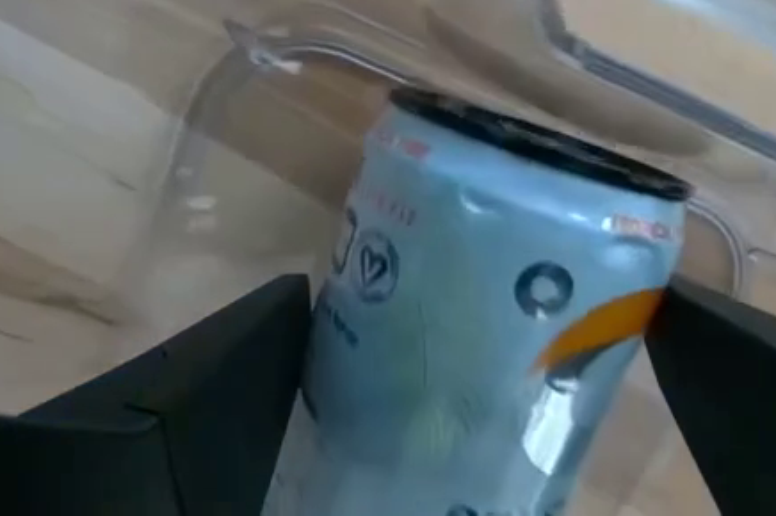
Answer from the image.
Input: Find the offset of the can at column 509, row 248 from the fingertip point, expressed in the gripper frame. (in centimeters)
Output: right by 0, up by 2, back by 2
